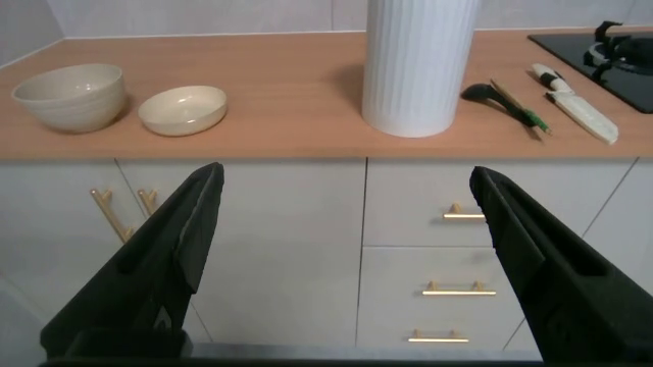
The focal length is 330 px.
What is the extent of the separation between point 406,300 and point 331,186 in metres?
0.378

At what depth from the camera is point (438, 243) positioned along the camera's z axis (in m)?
0.616

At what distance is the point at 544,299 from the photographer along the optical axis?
3.18 inches

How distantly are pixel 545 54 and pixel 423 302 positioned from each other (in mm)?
612

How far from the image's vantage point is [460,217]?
1.782ft

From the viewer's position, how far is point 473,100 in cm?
56.3

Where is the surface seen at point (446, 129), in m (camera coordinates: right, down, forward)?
(0.178, -0.078, 0.491)

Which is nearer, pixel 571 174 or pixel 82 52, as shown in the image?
pixel 571 174

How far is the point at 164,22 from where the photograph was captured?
0.926 meters

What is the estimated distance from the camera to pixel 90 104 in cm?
48.0

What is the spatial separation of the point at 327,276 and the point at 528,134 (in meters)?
0.448

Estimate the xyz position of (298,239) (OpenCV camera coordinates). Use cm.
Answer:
(-5.0, 10.4, 62.0)

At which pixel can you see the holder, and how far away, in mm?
[418, 61], 409 mm

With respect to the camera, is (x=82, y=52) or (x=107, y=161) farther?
(x=82, y=52)

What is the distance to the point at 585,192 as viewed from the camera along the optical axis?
524 millimetres

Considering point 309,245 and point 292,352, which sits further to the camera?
point 292,352

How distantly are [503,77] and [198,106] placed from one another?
0.566 metres

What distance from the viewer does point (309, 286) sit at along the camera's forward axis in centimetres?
72.3
